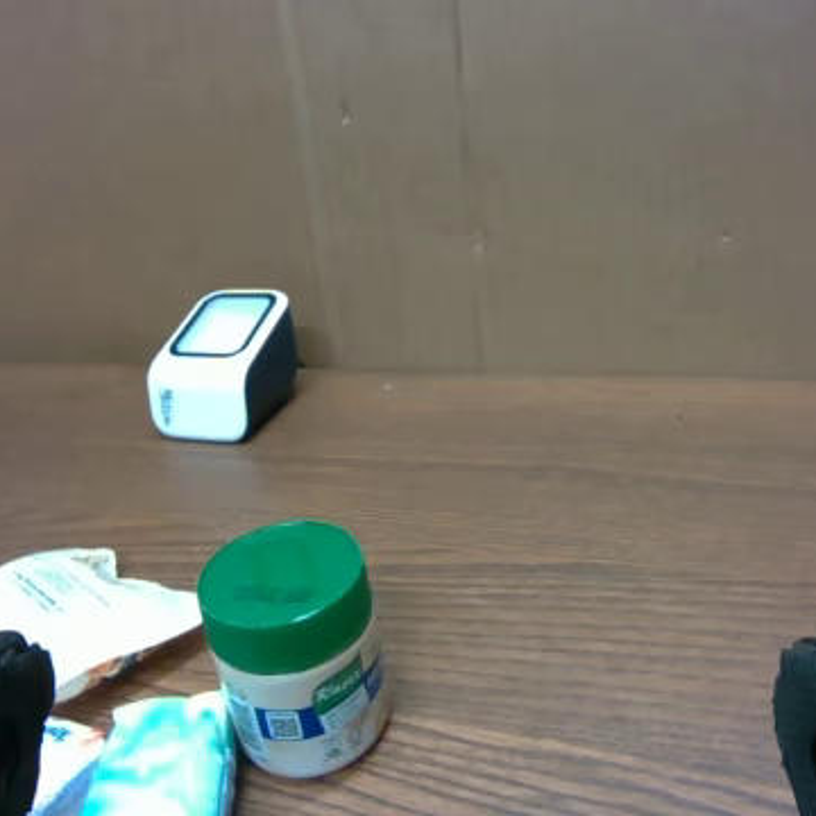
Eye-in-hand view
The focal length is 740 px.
Question: On which side, left or right, of the fingers is the green-lidded jar at 284,590?
Answer: Left

Question: How far ahead of your fingertips is the green-lidded jar at 284,590, counting only the way the gripper faces? (Unit: cm)
Answer: About 15.0cm

